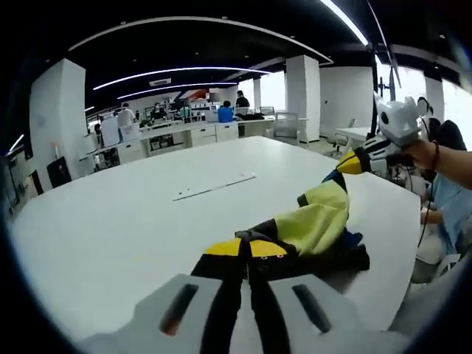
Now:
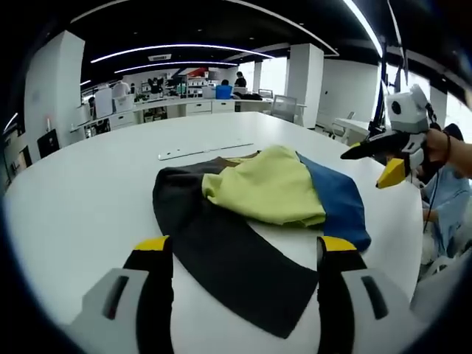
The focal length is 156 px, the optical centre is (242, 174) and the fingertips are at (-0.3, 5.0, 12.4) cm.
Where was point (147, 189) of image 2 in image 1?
[162, 230]
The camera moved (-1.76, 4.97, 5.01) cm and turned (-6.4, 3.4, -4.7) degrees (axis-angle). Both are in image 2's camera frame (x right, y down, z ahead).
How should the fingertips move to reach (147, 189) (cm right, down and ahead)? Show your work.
Same point in image 1: (162, 230)
Lens distortion: too large to triangulate
Depth by eye ~ 26.2 cm
Right of the camera ~ -18.6 cm
Down from the camera ~ 2.9 cm
From the fingertips = (right, down, depth) - fingertips = (-18.6, 2.9, 26.2) - (-0.3, 5.0, 12.4) = (-18.3, -2.1, 13.8) cm
Would closing now pinch that exact spot? no
